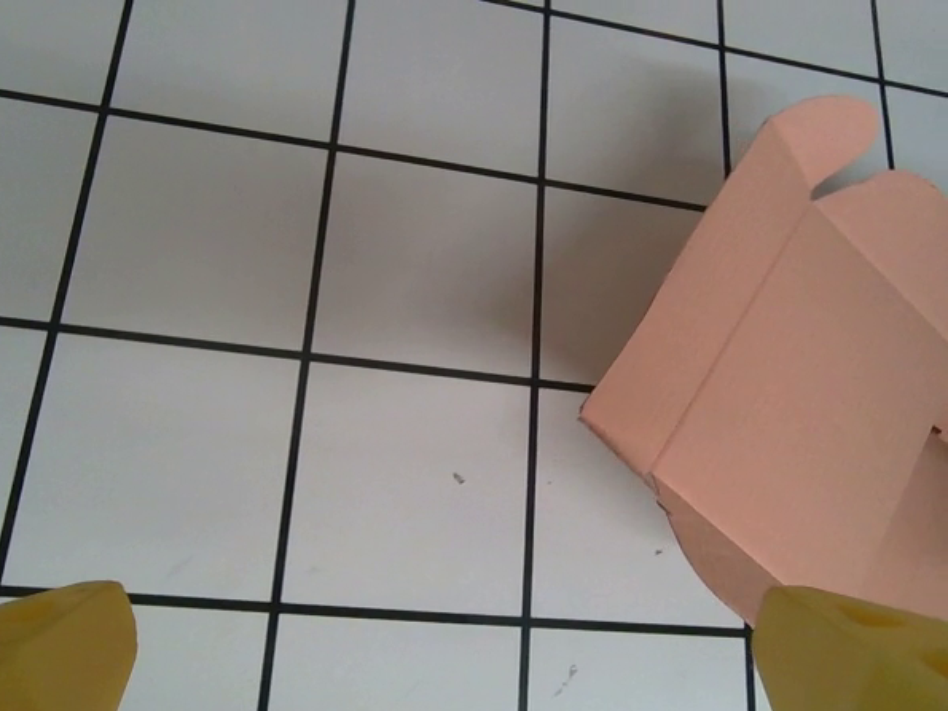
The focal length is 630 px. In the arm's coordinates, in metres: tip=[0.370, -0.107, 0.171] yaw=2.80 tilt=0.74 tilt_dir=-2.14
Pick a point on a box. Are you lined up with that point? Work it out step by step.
Box: at (806, 416)
Spot straight below the gripper: (357, 577)
Gap right in the picture ≈ 0.177 m
Gap up in the picture ≈ 0.063 m
Picture right, in the arm's axes = (cos(yaw), sin(yaw)) = (cos(2.80), sin(2.80)) = (-0.942, 0.335)
Picture up, in the arm's axes = (-sin(yaw), cos(yaw)) = (-0.335, -0.942)
Move = gap right × picture right + gap up × picture up = 0.177 × (-0.942, 0.335) + 0.063 × (-0.335, -0.942) = (-0.188, 0.000) m
Goal = tip + move = (0.370, -0.107) + (-0.188, 0.000) = (0.182, -0.107) m
Distance to move = √((-0.188)² + 0.000²) = 0.188 m
Lined up (within 0.02 m)? 0.188 ≥ 0.02, so no
